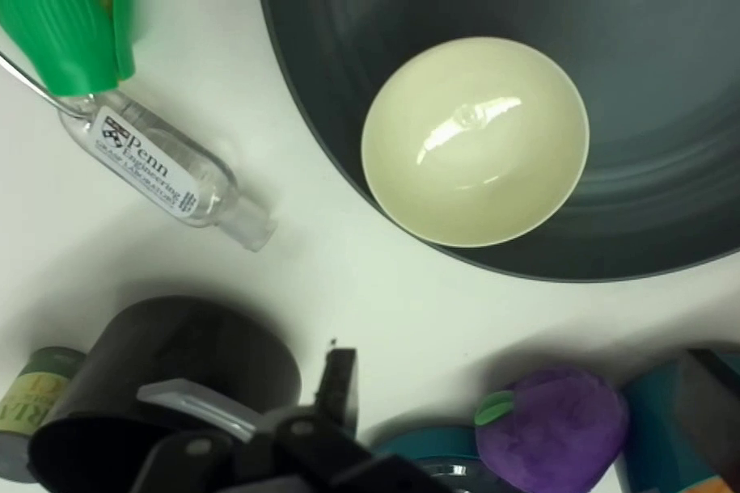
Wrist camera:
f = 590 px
Query: In this photo, which way must the cream bowl seen at [474, 134] travel vertically to reach the purple toy fruit seen at [549, 421]: up or down?
Result: down
Query: Robot gripper fingers open to 0.047 meters: is the purple toy fruit seen at [549, 421] too wide to fit between them?
Result: yes
Query: Is the cream bowl seen at [474, 134] under 0.03 meters across?
Result: no
Query: Is it left or right that the purple toy fruit seen at [549, 421] needs to move in order to be horizontally centred in the image?
Result: left
